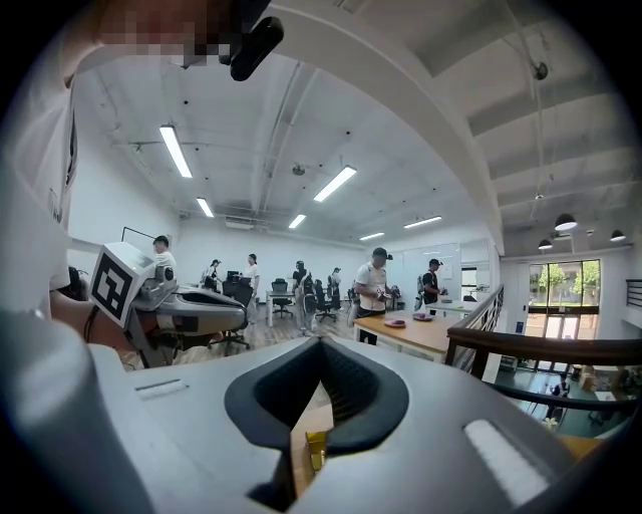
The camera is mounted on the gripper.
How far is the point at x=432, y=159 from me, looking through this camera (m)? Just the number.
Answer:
2.47
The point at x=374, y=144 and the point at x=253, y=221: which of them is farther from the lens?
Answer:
point at x=253, y=221
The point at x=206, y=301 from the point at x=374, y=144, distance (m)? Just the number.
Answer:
3.38
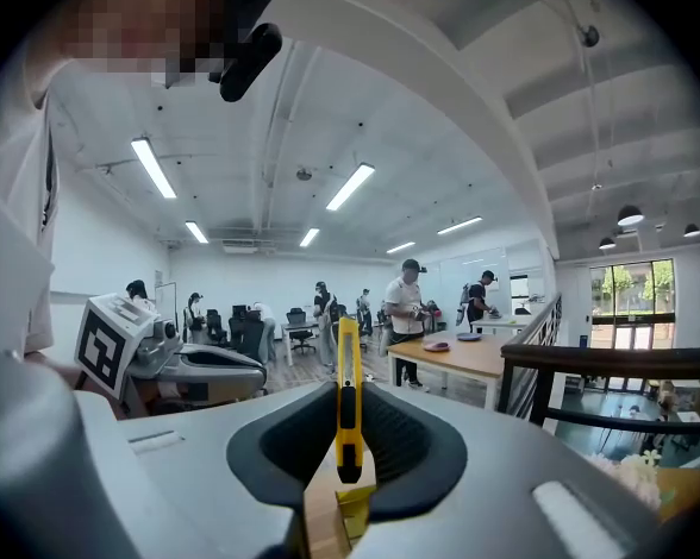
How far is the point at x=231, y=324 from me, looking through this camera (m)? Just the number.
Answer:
3.02
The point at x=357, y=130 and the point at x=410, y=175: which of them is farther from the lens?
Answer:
point at x=410, y=175
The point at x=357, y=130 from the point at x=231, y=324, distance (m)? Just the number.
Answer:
3.96
